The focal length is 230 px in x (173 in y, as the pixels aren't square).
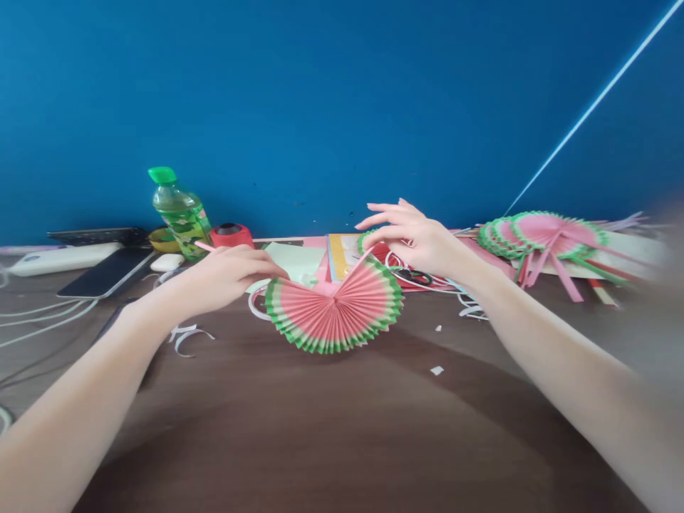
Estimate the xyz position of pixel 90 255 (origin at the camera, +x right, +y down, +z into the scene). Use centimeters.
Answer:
(-44.9, -0.2, 34.9)

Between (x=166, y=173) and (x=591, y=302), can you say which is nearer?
(x=166, y=173)

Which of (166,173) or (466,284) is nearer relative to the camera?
(466,284)

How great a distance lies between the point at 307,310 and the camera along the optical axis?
0.242 metres

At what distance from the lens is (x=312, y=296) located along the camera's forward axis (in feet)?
0.812

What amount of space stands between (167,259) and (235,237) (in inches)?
5.78

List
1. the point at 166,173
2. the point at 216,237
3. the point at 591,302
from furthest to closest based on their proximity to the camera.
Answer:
1. the point at 591,302
2. the point at 216,237
3. the point at 166,173

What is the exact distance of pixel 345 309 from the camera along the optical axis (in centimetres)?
24.9

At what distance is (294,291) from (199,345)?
0.506ft

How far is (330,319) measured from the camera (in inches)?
9.62

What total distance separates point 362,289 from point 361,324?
0.168ft

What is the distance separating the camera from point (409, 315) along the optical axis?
34.4 cm

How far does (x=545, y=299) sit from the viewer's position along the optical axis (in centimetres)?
42.3

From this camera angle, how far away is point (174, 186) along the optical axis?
0.300m

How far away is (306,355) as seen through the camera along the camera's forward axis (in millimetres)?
264

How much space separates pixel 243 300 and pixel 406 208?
0.274m

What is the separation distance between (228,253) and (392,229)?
17.1 cm

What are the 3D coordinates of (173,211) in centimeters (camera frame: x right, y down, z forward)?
(-24.8, -8.8, 30.6)

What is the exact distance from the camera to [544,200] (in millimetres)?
505

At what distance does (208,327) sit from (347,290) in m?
0.201

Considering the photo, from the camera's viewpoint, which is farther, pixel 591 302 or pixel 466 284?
pixel 591 302

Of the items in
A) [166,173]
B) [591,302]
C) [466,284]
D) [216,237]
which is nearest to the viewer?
[466,284]

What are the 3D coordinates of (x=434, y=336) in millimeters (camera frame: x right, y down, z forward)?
(117, 139, 313)
